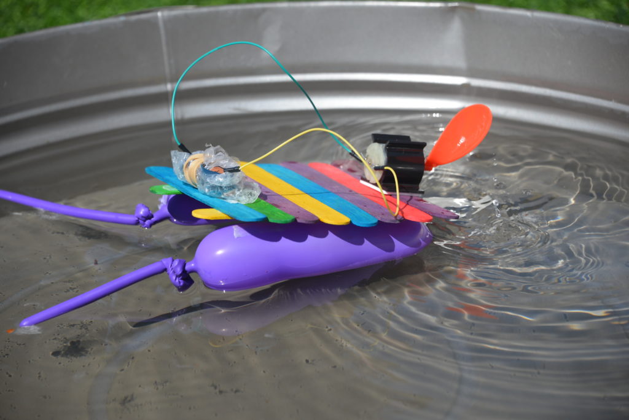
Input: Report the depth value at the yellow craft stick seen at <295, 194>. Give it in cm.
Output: 64.2 centimetres
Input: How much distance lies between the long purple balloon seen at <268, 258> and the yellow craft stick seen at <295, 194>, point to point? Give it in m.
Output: 0.057 metres
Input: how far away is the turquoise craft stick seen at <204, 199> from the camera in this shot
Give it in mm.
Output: 612 millimetres
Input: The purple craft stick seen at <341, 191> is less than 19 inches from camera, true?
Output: No
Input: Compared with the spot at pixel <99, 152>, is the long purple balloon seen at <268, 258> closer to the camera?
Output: Yes
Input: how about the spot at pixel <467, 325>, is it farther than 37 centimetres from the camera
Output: Yes
